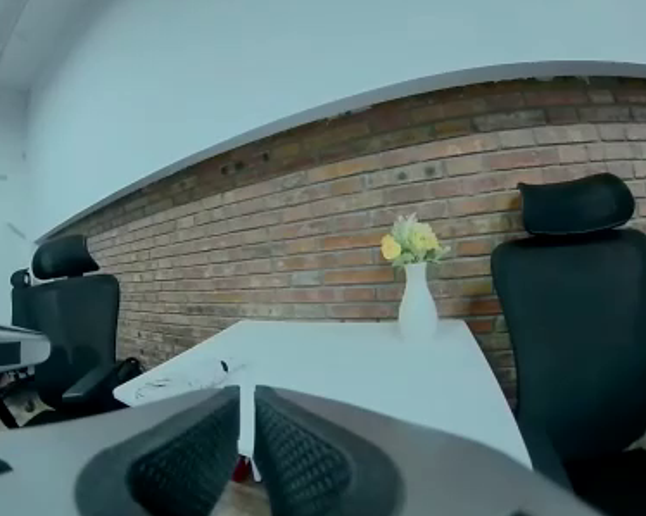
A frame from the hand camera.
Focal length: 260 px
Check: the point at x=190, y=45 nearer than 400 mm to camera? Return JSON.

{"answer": false}

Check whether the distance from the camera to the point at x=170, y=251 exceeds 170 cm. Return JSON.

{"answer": false}

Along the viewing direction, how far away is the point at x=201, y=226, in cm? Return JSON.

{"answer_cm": 106.1}

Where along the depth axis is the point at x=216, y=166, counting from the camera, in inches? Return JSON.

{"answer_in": 39.5}

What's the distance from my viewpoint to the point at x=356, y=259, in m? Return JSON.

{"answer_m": 0.895}

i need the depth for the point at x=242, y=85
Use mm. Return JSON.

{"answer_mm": 783}

